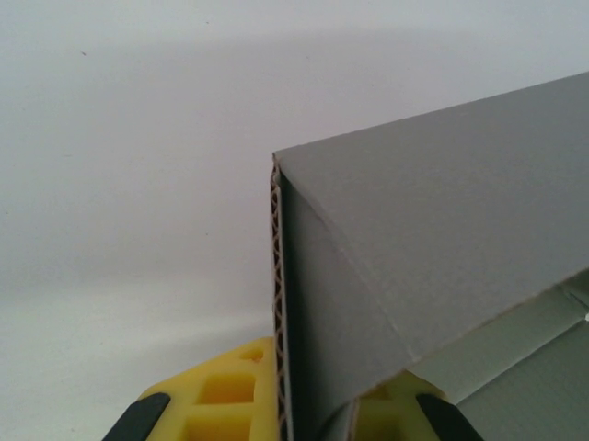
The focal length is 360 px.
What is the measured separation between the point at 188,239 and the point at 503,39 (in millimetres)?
304

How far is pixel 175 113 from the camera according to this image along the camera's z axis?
215 mm

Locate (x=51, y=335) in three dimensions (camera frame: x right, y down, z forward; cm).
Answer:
(-11.5, 5.6, 17.2)

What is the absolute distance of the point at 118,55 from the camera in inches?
8.48

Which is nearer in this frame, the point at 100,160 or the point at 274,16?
the point at 100,160

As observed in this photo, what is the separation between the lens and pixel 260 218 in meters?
0.211

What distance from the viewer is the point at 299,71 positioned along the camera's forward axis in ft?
0.798

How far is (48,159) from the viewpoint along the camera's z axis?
0.191 m

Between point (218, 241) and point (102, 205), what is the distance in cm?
6.4

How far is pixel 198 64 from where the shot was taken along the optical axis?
227 millimetres

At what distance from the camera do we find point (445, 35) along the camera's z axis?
285mm

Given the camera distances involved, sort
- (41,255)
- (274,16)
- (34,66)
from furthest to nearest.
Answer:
(274,16) > (34,66) > (41,255)

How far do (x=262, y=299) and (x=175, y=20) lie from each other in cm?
18.5

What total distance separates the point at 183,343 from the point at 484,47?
31.5 cm

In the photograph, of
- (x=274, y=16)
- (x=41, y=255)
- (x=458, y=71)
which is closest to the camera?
(x=41, y=255)

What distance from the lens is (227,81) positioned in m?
0.229

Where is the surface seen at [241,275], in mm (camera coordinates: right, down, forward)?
(-28, 30, 201)

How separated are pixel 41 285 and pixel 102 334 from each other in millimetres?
39

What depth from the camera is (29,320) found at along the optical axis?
0.171 meters

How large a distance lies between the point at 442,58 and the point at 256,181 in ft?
0.600

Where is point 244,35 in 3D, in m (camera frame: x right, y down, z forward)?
(-0.031, -0.124, 0.240)

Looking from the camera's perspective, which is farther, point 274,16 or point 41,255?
point 274,16

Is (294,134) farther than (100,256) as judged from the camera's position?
Yes
